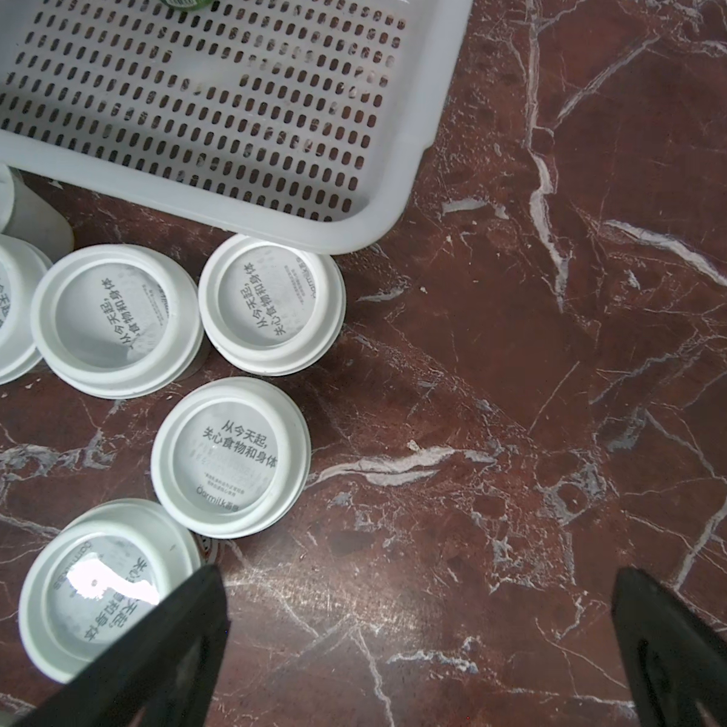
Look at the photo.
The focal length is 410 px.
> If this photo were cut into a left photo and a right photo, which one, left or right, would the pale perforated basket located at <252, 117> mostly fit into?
left
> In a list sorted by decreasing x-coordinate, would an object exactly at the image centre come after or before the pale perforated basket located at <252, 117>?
before
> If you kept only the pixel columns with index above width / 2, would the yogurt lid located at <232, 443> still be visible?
no
